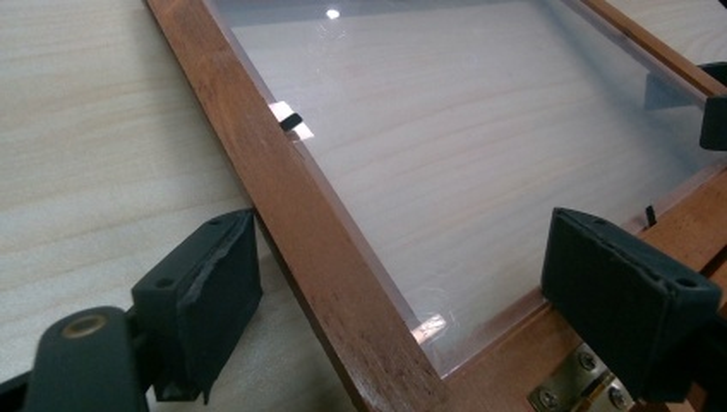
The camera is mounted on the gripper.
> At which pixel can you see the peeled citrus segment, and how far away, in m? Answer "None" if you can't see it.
None
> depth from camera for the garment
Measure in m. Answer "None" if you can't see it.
None
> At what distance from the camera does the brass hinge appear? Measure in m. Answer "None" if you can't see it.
0.081 metres
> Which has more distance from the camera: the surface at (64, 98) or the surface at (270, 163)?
The surface at (64, 98)
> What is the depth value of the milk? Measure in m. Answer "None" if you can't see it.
None
